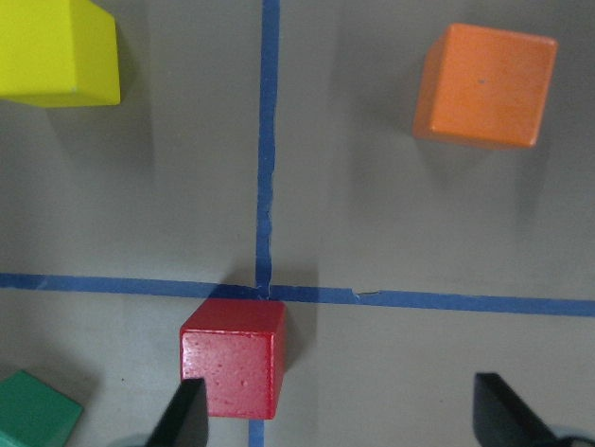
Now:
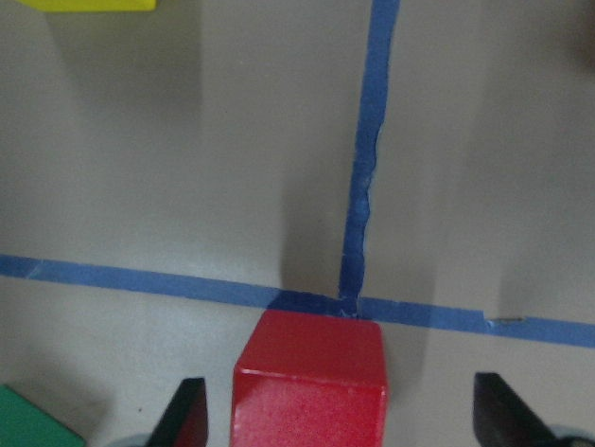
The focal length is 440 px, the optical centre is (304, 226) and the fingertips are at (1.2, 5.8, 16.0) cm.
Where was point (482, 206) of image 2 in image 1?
[344, 220]
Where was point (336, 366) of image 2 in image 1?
[246, 325]
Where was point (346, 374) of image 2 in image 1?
[251, 327]
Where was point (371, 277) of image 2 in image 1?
[276, 271]
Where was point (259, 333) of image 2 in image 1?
[199, 310]
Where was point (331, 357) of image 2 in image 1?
[244, 319]
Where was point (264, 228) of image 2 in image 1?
[202, 243]
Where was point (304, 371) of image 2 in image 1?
[224, 328]
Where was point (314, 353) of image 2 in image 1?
[233, 319]
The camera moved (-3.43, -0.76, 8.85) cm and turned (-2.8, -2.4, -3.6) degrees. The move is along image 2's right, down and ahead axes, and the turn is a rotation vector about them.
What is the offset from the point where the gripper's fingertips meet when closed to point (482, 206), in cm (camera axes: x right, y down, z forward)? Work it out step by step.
Match in image 1: (344, 220)
Lens distortion: small
Without the rotation = (344, 220) rotated by (2.8, 2.4, 3.6) degrees = (364, 202)
Shift in x = 364 − 482 = -118 px
Pixels from centre = 364 − 304 = 60 px
Depth = (focal length × move right − pixels from centre × move ahead) ÷ shift = (440 × (-3.43) − 60 × 8.85) ÷ (-118) = (-1509.2 − 531) ÷ (-118) = -2040.2 ÷ (-118) = 17.3 cm
Right of the camera = (x − centre x) × depth ÷ focal length = (482 − 304) × 17.3 ÷ 440 = 7.0 cm
Down from the camera = (y − centre y) × depth ÷ focal length = (206 − 226) × 17.3 ÷ 440 = -0.8 cm
Offset = (right, down, depth) − fingertips = (7.0, -0.8, 17.3) − (1.2, 5.8, 16.0) = (5.8, -6.6, 1.3) cm
Between the fingers? no
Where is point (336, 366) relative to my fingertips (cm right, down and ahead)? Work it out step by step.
Match in image 1: (246, 325)
Lens distortion: small
Without the rotation = (246, 325) rotated by (2.8, 2.4, 3.6) degrees = (260, 299)
Shift in x = 260 − 336 = -76 px
Pixels from centre = 260 − 304 = -44 px
Depth = (focal length × move right − pixels from centre × move ahead) ÷ shift = (440 × (-3.43) − (-44) × 8.85) ÷ (-76) = (-1509.2 − (-389.4)) ÷ (-76) = -1119.8 ÷ (-76) = 14.7 cm
Right of the camera = (x − centre x) × depth ÷ focal length = (336 − 304) × 14.7 ÷ 440 = 1.1 cm
Down from the camera = (y − centre y) × depth ÷ focal length = (366 − 226) × 14.7 ÷ 440 = 4.7 cm
Offset = (right, down, depth) − fingertips = (1.1, 4.7, 14.7) − (1.2, 5.8, 16.0) = (-0.1, -1.1, -1.3) cm
Between the fingers? maybe
